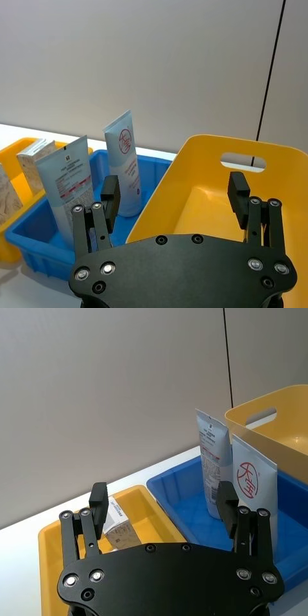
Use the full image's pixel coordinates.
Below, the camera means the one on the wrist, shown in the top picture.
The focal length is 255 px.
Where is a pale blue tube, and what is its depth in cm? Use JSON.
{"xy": [69, 187], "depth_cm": 30.5}
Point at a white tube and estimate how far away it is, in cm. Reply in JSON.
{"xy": [123, 162], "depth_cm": 38.0}
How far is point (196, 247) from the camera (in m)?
0.12
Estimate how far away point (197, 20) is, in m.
0.45
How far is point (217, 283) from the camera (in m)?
0.10
